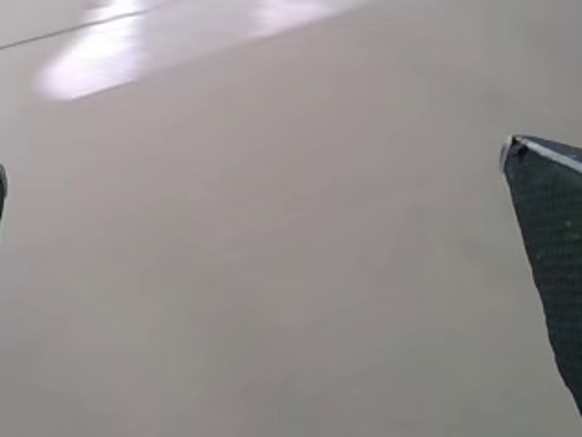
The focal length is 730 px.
Say which is nearer to the lens: the spot at 46,67 or the spot at 522,188. Answer in JSON. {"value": "spot at 522,188"}
Camera distance of the spot at 396,61? In cm, please. Answer in JSON. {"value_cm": 26.1}
So how far away from us is the spot at 192,111 in this picture? In cm, please. Answer in JSON. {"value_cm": 22.2}
How far apart, point to point, are the spot at 192,111 and the spot at 46,67? In cm, please. Answer in JSON. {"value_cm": 5.0}
At what distance from the camera does the spot at 52,61 appear? In cm, please. Answer in JSON. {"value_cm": 22.4}
what depth is the spot at 39,32 at
In cm, please. Answer in JSON. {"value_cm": 23.2}
